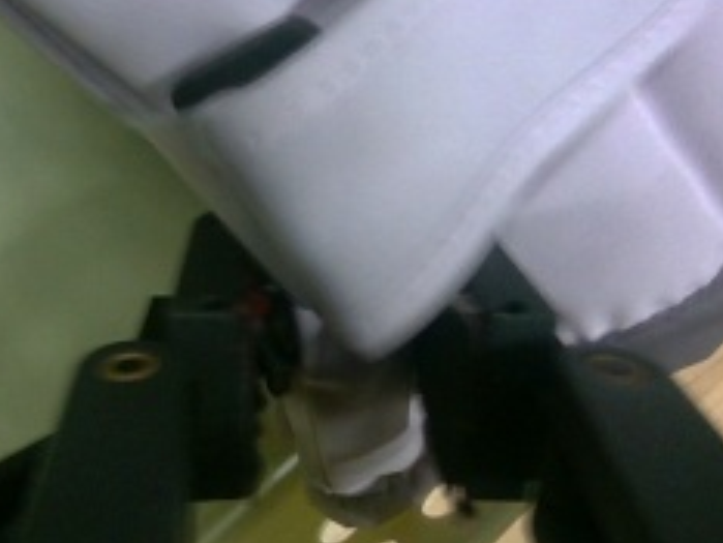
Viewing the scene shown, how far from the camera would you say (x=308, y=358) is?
0.298ft

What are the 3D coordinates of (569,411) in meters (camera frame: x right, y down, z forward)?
(0.021, 0.014, 0.072)

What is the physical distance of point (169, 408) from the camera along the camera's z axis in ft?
0.207

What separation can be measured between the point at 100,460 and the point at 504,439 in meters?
0.046

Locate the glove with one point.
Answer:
(482, 69)

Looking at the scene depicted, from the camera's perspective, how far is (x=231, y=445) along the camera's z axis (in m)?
0.075

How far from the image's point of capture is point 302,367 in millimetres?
91

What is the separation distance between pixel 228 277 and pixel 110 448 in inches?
1.40

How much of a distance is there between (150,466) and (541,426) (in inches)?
1.75

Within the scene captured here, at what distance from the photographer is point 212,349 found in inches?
2.96

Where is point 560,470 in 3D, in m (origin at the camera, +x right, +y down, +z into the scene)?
(0.020, 0.020, 0.073)

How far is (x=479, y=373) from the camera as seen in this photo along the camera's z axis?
0.078 m

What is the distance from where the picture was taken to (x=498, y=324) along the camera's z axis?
0.079 metres

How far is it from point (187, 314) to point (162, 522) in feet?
0.097

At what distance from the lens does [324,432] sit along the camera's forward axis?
0.112 meters
